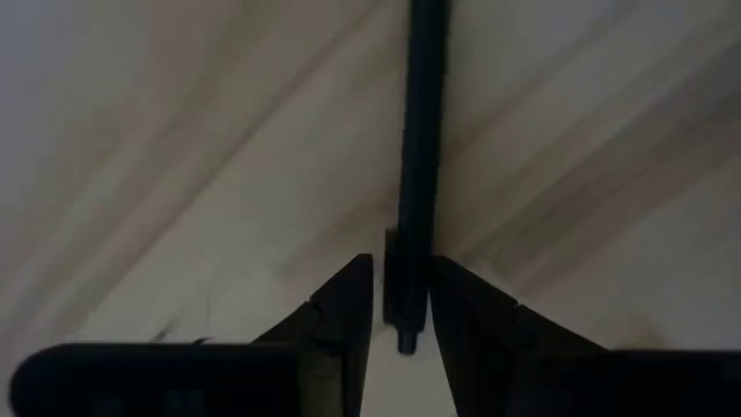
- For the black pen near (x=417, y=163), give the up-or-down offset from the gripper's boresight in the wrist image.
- The black pen near (x=417, y=163) is 1.3 in up.
